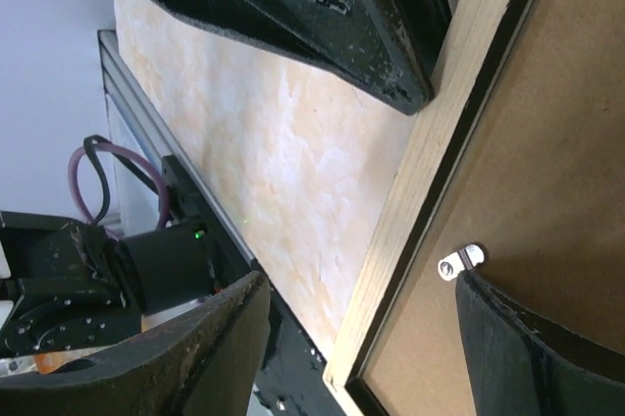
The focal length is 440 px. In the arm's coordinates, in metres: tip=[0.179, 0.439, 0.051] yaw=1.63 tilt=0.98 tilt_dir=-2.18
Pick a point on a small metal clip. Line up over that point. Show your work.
Small metal clip: at (462, 261)
Going straight down, the gripper lands at: (406, 263)
Error right in the image ≈ 0.020 m
Error up in the image ≈ 0.007 m
Image right, in the arm's axes = (cos(yaw), sin(yaw)) = (cos(1.63), sin(1.63)) = (-0.059, 0.998)
Image up, in the arm's axes = (-sin(yaw), cos(yaw)) = (-0.998, -0.059)
Move = error right × image right + error up × image up = 0.020 × (-0.059, 0.998) + 0.007 × (-0.998, -0.059) = (-0.008, 0.020) m
Target = tip + move = (0.179, 0.439) + (-0.008, 0.020) = (0.171, 0.459) m
Length of the move = √((-0.008)² + 0.020²) = 0.022 m
Lined up before the move (within 0.02 m)? 0.022 ≥ 0.02, so no
